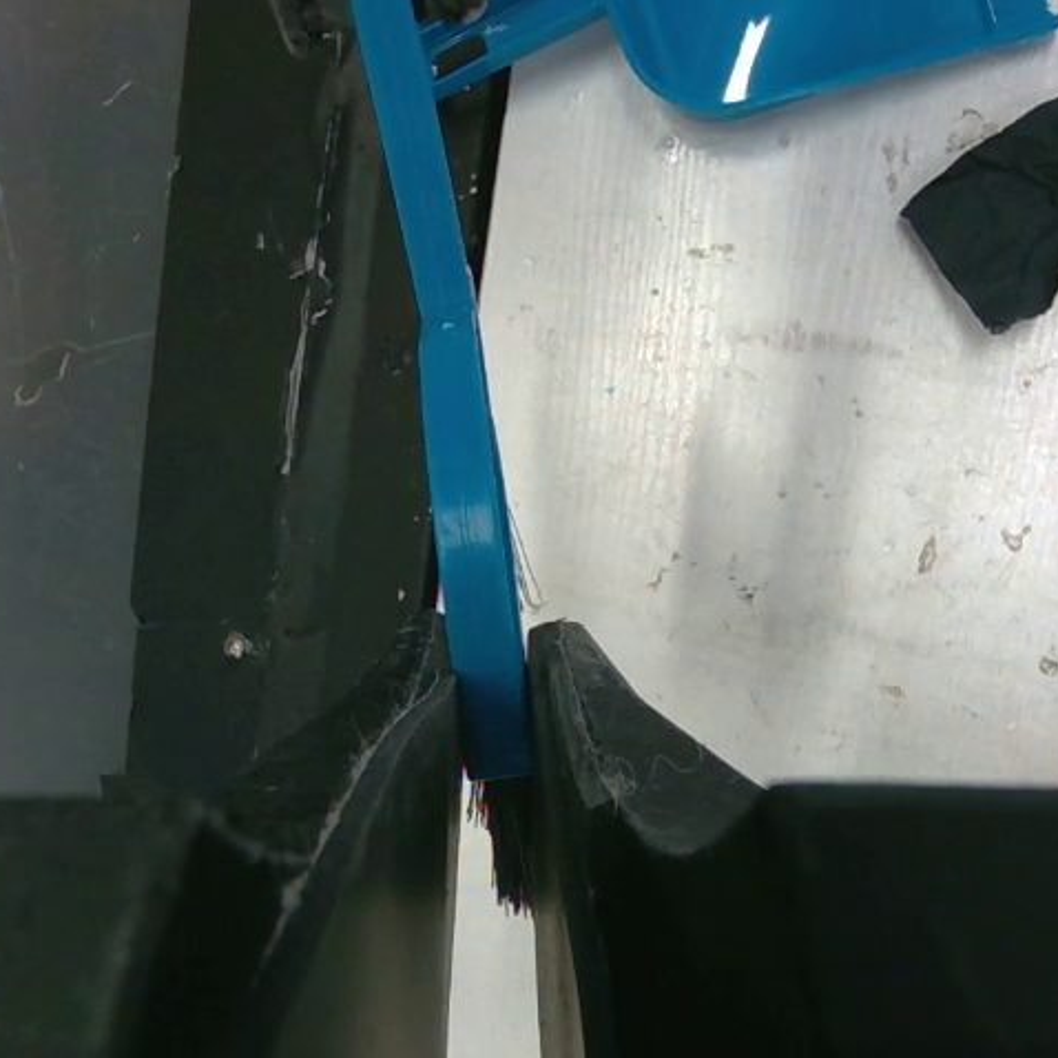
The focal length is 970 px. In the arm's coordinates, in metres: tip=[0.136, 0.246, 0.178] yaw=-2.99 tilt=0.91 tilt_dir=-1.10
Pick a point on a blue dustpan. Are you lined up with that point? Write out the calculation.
Blue dustpan: at (731, 52)
Where the gripper would land, going straight down: (706, 570)
Offset right in the picture ~ 0.008 m
Offset up in the picture ~ 0.161 m
Picture right, in the arm's axes = (cos(yaw), sin(yaw)) = (cos(-2.99), sin(-2.99)) = (-0.989, -0.151)
Picture up, in the arm's axes = (-sin(yaw), cos(yaw)) = (0.151, -0.989)
Move = offset right * picture right + offset up * picture up = 0.008 * (-0.989, -0.151) + 0.161 * (0.151, -0.989) = (0.016, -0.160) m
New position = tip + move = (0.136, 0.246) + (0.016, -0.160) = (0.152, 0.086) m
Distance to move = sqrt(0.016**2 + (-0.160)**2) = 0.161 m
Lined up (within 0.02 m)? 0.161 >= 0.02, so no
